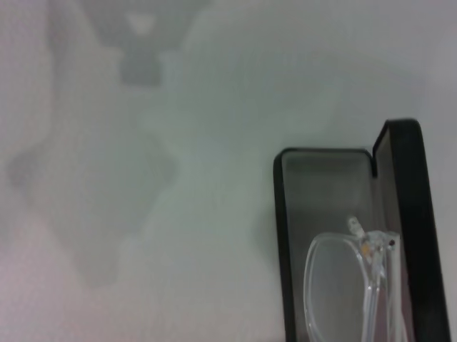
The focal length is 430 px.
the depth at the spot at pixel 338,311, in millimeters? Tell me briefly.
271 millimeters from the camera.
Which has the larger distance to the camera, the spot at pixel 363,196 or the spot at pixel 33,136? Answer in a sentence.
The spot at pixel 363,196 is farther.
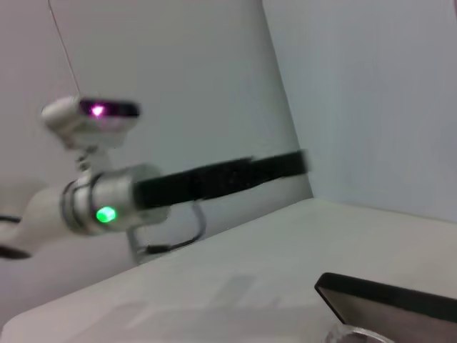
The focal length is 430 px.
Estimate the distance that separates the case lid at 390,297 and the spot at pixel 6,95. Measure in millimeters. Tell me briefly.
About 636 millimeters, straight-line.
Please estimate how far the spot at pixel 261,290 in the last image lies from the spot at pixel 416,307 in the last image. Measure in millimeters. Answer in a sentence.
That's roughly 283 millimeters.
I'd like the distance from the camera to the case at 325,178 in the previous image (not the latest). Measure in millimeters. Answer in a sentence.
Its depth is about 286 millimeters.
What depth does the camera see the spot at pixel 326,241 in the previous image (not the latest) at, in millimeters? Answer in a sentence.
It's roughly 277 millimeters from the lens.
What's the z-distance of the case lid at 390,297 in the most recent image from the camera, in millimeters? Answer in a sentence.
I'd say 297 millimeters.
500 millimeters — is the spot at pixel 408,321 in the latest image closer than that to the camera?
Yep
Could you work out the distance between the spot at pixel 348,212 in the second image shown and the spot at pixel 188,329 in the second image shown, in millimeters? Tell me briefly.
Close to 368 millimeters.
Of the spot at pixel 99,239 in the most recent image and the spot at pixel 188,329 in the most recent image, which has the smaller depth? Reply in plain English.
Closer: the spot at pixel 188,329 in the most recent image
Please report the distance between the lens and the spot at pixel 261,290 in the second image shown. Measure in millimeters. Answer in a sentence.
Its depth is about 543 millimeters.
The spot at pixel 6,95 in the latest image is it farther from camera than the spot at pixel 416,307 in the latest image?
Yep
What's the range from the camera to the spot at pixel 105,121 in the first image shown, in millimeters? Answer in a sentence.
It's 264 millimeters away.
